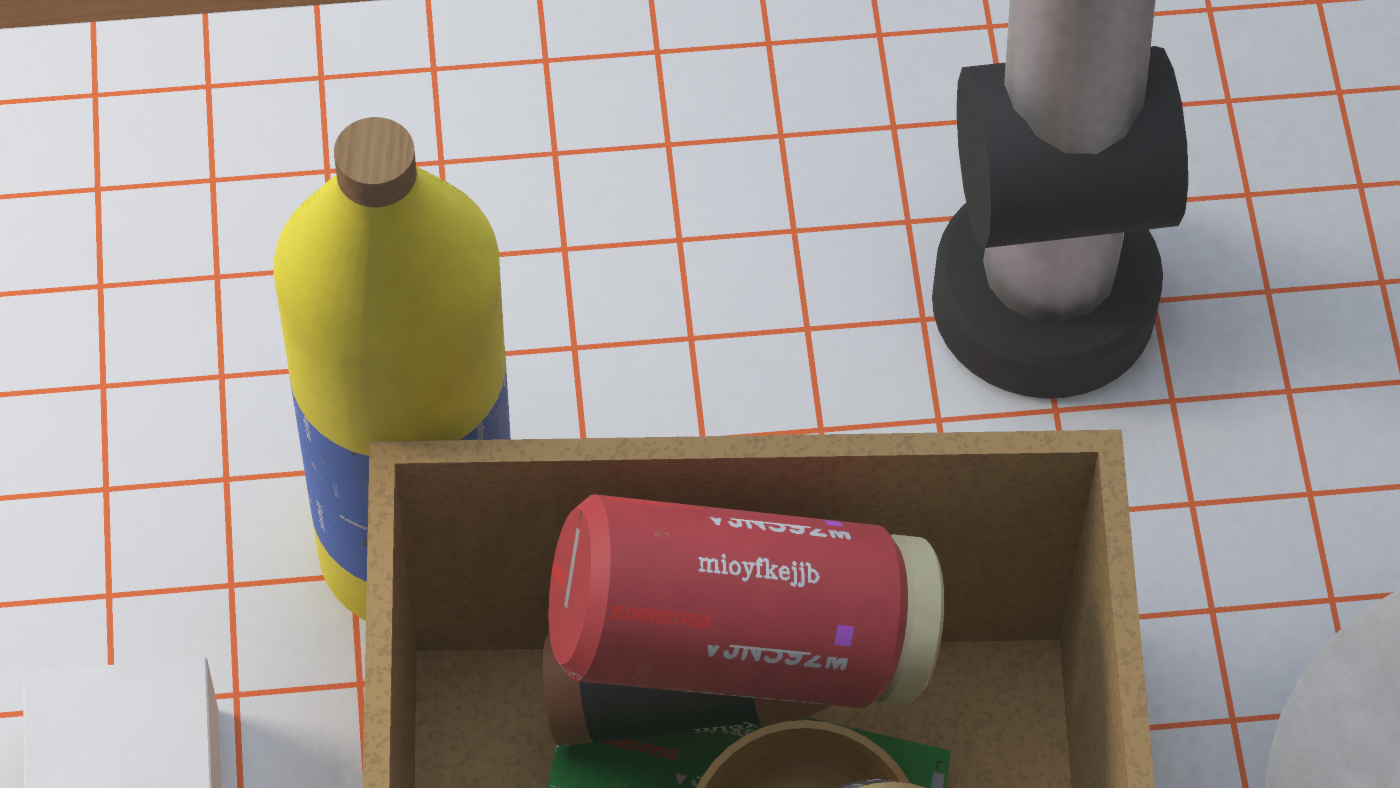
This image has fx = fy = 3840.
Quick sanity check: the jar @ x=744, y=604 more than 4 ft out from the camera?
yes

Depth to the bottle @ x=385, y=329, please. Use a full sentence.
The estimated depth of the bottle @ x=385, y=329 from the camera is 4.8 ft.

Estimate how far from the lens point x=979, y=766 is. Use a full sentence.
Point x=979, y=766 lies at roughly 5.4 ft from the camera.

If I'm looking through this camera, how far away is point x=137, y=560? Use a full sentence.
The image puts point x=137, y=560 at a depth of 5.5 ft.

Point x=635, y=732 closer than 2.8 ft to the lens?
no

